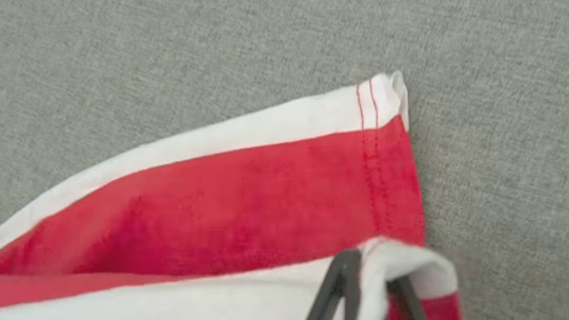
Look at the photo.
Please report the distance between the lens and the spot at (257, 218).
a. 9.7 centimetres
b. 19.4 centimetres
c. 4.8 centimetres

b.

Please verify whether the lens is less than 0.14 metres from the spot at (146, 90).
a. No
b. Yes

a.

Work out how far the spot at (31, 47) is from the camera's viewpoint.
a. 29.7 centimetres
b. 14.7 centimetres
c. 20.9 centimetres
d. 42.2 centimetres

a.

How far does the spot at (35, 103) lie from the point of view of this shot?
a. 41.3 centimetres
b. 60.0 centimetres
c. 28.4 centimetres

c.

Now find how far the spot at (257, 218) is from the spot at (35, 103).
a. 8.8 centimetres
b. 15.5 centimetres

b.

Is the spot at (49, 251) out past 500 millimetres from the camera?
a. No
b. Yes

a.

